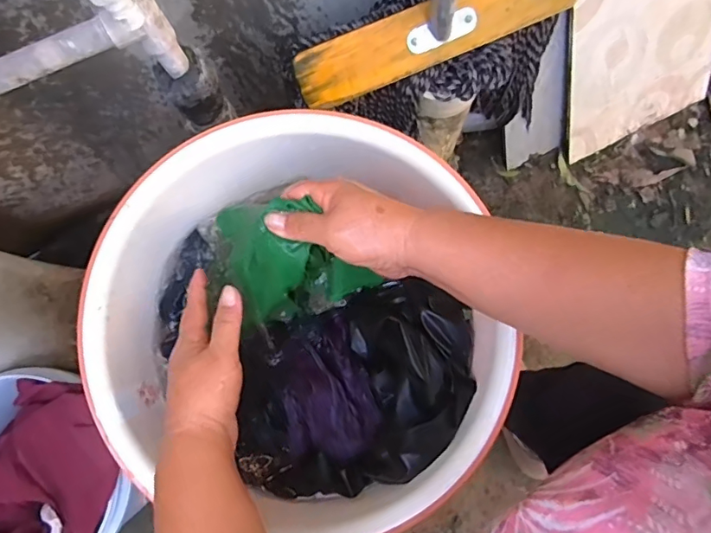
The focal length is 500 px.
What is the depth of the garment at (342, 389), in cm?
44.8
